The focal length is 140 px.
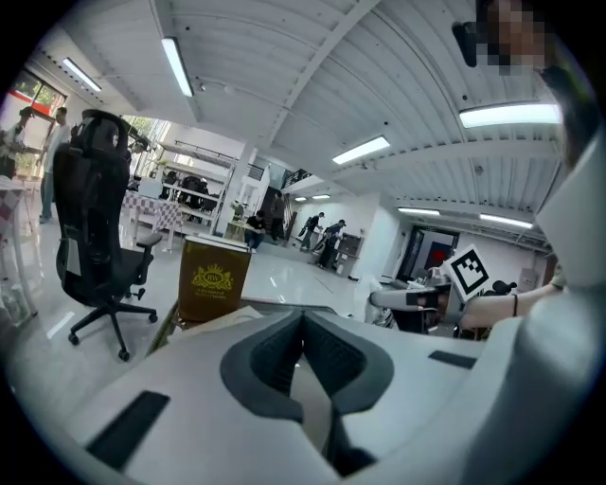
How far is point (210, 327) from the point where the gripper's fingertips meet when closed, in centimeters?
28.5

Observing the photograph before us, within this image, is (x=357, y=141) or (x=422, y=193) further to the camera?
(x=422, y=193)

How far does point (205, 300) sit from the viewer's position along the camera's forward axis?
29.9 centimetres

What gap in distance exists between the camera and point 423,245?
4222mm

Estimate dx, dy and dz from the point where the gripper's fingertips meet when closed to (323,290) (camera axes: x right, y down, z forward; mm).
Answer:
(404, 871, 2508)

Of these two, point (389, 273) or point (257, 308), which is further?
point (389, 273)

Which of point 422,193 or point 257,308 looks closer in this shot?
point 257,308

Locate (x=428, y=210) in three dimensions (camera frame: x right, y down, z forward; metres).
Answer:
(3.103, -0.764, 2.777)

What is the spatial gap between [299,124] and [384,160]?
177.8cm

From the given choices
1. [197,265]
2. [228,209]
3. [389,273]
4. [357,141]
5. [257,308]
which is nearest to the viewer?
[197,265]

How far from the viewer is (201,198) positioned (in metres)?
3.234

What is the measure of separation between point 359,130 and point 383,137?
681mm

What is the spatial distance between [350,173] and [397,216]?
7.306 ft

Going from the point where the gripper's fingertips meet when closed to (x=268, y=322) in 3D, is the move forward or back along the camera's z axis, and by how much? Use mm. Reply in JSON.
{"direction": "back", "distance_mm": 29}

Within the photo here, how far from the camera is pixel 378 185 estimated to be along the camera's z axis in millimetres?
3481

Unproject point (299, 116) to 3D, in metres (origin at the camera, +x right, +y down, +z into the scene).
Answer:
(-0.032, -2.031, 1.879)

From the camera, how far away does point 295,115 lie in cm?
183.2

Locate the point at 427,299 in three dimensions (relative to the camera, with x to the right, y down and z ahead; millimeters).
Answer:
(188, 87, 164)

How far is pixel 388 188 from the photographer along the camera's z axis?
11.130 ft

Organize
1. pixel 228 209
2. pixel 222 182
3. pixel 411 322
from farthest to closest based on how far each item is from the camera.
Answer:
pixel 228 209 > pixel 222 182 > pixel 411 322

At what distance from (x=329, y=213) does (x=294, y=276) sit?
3044 millimetres

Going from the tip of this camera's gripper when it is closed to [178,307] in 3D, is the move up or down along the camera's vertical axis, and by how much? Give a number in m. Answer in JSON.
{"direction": "down", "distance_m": 0.110}

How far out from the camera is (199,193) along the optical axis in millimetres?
2513

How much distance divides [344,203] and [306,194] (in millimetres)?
1477

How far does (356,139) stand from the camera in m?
2.182

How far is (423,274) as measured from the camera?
1.993 meters

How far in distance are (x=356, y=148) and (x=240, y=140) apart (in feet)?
8.723
